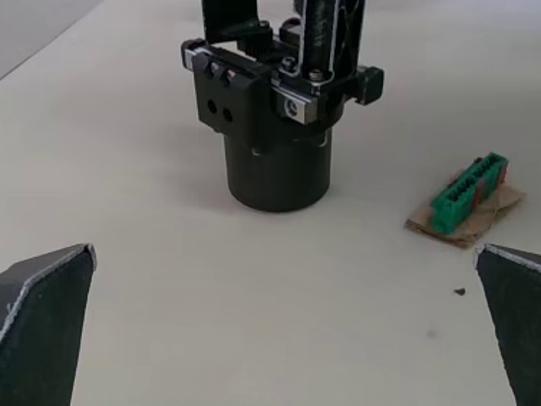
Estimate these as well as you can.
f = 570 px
Comparing pixel (425, 346) with pixel (534, 373), the nearer to the camera is pixel (534, 373).
The z-distance from the camera to pixel (43, 379) is 7.4 cm.
The depth of pixel (329, 105) minus the depth of pixel (517, 313) comes out to 13.5 cm.
The camera is separated from pixel (312, 12) by 20.5 cm.
The camera's distance to pixel (3, 334) comes out to 6.5 cm.
The direct distance between pixel (312, 12) and pixel (425, 346) works out to 12.3 cm.
